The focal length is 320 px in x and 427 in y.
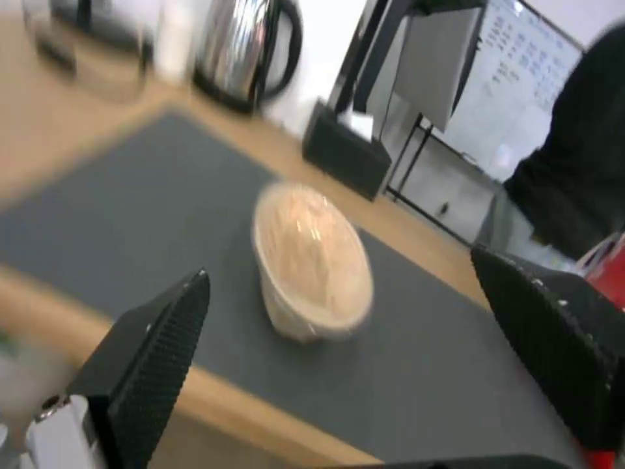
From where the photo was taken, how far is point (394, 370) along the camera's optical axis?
1.305ft

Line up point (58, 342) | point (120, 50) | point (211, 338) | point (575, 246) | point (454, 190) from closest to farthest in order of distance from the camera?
1. point (58, 342)
2. point (211, 338)
3. point (120, 50)
4. point (575, 246)
5. point (454, 190)

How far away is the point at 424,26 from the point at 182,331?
1.93m

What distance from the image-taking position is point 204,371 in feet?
0.87

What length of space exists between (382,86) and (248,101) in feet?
7.50

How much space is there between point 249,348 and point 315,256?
145 millimetres

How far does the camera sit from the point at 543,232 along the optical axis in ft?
3.57

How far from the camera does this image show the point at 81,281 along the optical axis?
0.856ft

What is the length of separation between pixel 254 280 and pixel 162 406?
0.29 metres

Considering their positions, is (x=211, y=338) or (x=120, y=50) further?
(x=120, y=50)

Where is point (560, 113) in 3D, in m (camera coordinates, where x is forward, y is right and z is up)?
(1.088, 0.862, 0.323)

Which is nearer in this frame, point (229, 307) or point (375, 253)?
point (229, 307)

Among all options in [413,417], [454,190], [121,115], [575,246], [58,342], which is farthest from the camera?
[454,190]

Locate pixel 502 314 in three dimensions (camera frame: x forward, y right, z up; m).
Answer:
(0.103, 0.063, -0.019)

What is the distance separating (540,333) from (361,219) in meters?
0.60

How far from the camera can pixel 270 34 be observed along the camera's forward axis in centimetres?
67.0

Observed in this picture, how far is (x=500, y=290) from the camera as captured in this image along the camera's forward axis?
103 millimetres

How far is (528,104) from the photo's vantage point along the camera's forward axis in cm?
241.8

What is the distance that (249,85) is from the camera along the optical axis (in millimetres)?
692

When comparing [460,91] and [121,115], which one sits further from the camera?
[460,91]

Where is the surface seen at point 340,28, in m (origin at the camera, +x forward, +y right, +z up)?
(0.750, 0.070, 0.372)

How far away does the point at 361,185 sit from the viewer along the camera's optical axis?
0.78 meters

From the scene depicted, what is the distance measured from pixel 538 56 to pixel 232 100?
2559mm
